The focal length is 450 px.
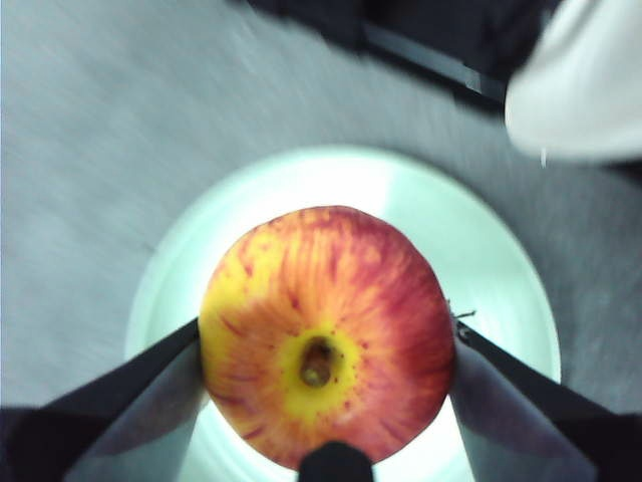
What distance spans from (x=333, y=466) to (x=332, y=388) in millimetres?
48

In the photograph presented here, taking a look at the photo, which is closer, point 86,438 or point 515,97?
point 86,438

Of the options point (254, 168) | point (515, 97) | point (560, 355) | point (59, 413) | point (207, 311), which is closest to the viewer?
point (59, 413)

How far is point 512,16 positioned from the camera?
24.1cm

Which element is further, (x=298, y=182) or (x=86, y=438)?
(x=298, y=182)

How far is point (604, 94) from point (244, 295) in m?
0.124

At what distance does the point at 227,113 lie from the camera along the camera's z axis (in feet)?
0.900

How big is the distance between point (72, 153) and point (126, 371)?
0.244 m

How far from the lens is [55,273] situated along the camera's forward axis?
27.9cm

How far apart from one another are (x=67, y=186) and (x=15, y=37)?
0.127m

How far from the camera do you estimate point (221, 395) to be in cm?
11.7

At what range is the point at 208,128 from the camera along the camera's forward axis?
275 millimetres

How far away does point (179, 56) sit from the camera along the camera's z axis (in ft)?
0.944

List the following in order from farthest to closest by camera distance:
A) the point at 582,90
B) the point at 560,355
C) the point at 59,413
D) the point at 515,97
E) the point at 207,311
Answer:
the point at 560,355 > the point at 515,97 > the point at 582,90 > the point at 207,311 > the point at 59,413

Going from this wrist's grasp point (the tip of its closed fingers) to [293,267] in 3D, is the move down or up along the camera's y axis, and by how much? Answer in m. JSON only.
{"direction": "up", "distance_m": 0.019}

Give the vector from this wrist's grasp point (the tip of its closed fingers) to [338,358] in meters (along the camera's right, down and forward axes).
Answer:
(0.003, 0.004, -0.019)

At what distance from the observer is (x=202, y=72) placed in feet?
0.926

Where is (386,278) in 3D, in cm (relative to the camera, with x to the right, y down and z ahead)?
(1.4, 1.0, 11.0)

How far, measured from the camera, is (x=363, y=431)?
0.114 metres

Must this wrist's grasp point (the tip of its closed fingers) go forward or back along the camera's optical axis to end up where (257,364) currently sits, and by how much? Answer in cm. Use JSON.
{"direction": "back", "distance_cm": 2.2}

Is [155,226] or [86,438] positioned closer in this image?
[86,438]

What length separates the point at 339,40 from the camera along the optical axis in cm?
26.2

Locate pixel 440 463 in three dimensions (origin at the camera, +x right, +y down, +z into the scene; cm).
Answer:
(5.4, 10.8, 21.8)

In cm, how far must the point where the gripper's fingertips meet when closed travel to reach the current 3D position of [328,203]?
12.2

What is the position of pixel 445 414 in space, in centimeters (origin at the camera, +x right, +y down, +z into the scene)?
(5.7, 8.5, 22.0)

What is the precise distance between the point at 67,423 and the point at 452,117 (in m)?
0.225

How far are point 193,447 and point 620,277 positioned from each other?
23.1cm
